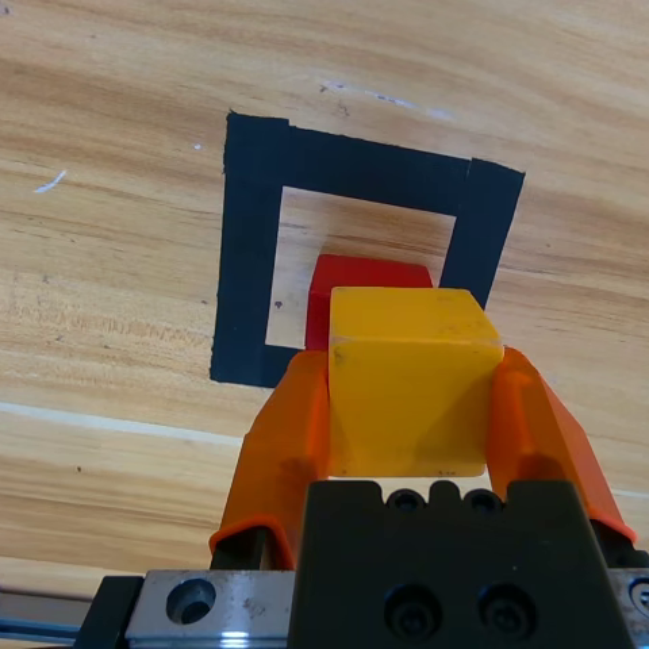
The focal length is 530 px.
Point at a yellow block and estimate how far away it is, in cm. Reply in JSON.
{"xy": [415, 352], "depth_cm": 12.4}
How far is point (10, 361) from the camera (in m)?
0.211
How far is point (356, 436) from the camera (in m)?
0.135
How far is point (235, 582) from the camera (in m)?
0.076
